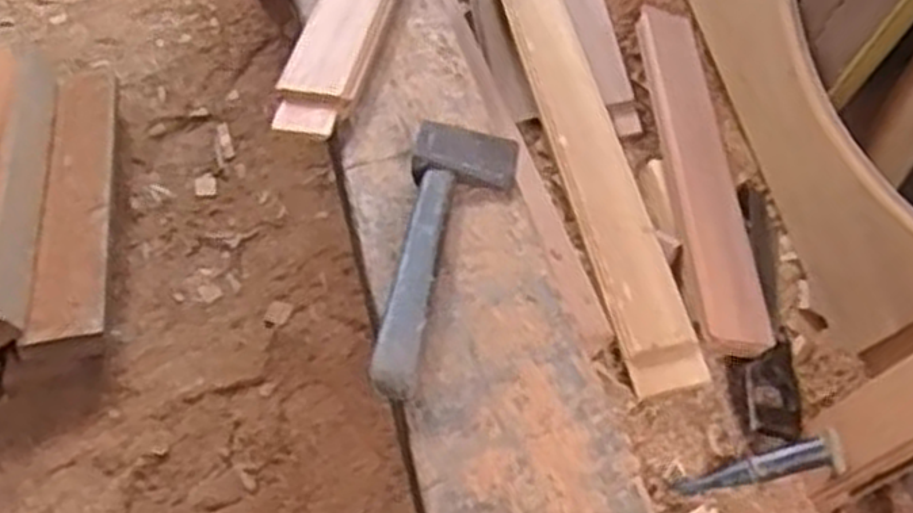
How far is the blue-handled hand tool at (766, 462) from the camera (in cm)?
112.2
